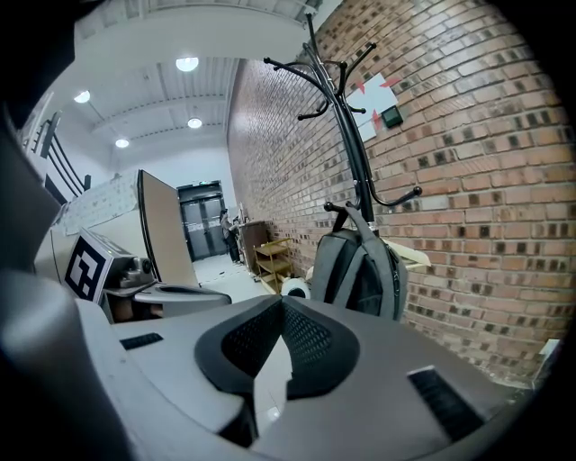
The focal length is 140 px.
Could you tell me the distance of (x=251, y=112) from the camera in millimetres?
1872

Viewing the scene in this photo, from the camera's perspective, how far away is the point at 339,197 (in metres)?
0.863

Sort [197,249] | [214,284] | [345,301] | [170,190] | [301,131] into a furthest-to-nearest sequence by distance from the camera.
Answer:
[197,249] > [214,284] > [170,190] > [301,131] > [345,301]

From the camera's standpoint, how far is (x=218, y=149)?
14.756ft

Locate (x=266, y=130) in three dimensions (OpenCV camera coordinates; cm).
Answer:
(-26.7, -130.6, 153.4)

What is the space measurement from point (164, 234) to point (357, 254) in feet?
5.789

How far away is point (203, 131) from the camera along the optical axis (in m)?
4.191

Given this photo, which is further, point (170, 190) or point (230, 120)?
point (230, 120)

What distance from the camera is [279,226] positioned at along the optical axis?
1867mm

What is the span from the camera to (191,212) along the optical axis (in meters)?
4.395

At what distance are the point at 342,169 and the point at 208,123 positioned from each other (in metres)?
6.072

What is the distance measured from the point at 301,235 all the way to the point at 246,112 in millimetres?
2627

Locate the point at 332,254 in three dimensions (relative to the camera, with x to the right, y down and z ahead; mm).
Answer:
(111, 59, 322)

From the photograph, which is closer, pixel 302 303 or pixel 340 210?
pixel 302 303

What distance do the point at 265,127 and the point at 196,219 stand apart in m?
4.335

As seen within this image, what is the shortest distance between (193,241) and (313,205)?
500.2 centimetres

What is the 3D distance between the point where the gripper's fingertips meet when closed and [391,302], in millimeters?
220

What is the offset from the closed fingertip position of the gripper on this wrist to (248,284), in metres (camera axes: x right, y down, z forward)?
(-0.678, 0.904, 2.182)

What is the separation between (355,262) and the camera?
9.78 inches

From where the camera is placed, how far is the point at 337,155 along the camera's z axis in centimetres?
78.8

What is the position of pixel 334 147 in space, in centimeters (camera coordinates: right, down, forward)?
(30.7, -54.4, 78.7)

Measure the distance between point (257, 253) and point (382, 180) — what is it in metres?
1.869

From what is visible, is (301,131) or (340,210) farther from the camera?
(301,131)

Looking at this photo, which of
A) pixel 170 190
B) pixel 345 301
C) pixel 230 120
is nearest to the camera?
pixel 345 301

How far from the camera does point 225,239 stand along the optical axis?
10.949 feet

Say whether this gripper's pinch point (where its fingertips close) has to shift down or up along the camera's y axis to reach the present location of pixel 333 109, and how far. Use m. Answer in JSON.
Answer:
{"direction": "up", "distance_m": 0.400}

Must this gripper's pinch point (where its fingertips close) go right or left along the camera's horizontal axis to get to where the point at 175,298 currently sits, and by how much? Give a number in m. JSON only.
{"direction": "left", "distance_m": 0.103}
